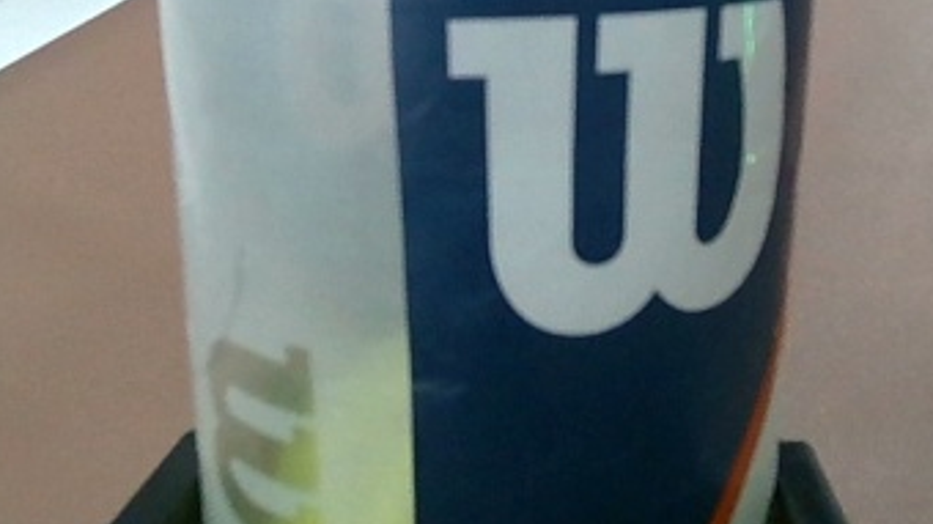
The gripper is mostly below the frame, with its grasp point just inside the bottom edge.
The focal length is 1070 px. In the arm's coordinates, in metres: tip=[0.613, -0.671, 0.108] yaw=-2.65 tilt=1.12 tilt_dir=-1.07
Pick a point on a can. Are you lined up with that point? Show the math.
Can: pixel (585, 270)
Going straight down, the gripper lands: below the image
Offset right in the image ~ 0.016 m
Offset up in the image ~ -0.037 m (measured in the arm's xy plane; from this camera angle, the point appears above the landing spot)
Image right, in the arm's axes = (cos(yaw), sin(yaw)) = (cos(-2.65), sin(-2.65)) = (-0.882, -0.472)
Image up, in the arm's axes = (-sin(yaw), cos(yaw)) = (0.472, -0.882)
Move = offset right * image right + offset up * image up = 0.016 * (-0.882, -0.472) + (-0.037) * (0.472, -0.882) = (-0.032, 0.025) m
New position = tip + move = (0.613, -0.671) + (-0.032, 0.025) = (0.581, -0.646) m
Distance to move = sqrt((-0.032)**2 + 0.025**2) = 0.041 m
Lined up (within 0.02 m)? 0.041 >= 0.02, so no
